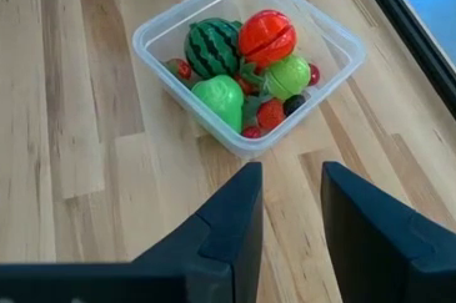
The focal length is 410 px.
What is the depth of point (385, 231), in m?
0.067
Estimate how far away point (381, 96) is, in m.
0.457
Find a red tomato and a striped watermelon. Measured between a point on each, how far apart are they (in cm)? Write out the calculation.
Red tomato: pixel (266, 40), depth ≈ 37.5 cm
Striped watermelon: pixel (210, 44), depth ≈ 39.3 cm
Offset in the image plane ≈ 5.4 cm
Depth offset = 39.3 − 37.5 = 1.8 cm
Straight-line distance = √(offset in the image plane² + depth offset²) = √(5.4² + 1.8²) = 5.7 cm
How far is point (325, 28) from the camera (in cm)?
41.0
